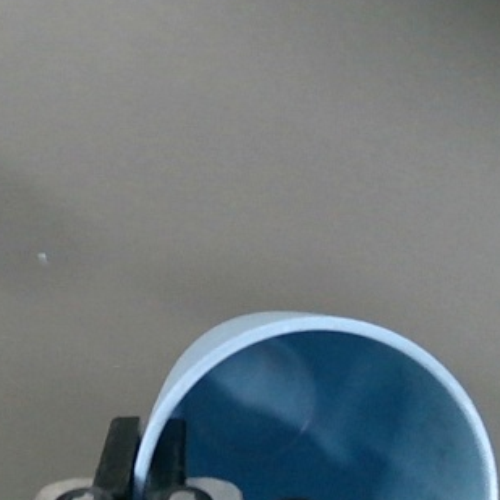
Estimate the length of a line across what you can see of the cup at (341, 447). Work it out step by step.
Real span ≈ 8.0 cm
Edge pixels: (144, 434), (492, 458)
Span in pixels = √((492 − 144)² + (458 − 434)²) = 349 px
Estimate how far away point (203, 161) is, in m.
0.409
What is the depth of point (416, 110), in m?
0.400
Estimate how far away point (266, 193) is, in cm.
41.4
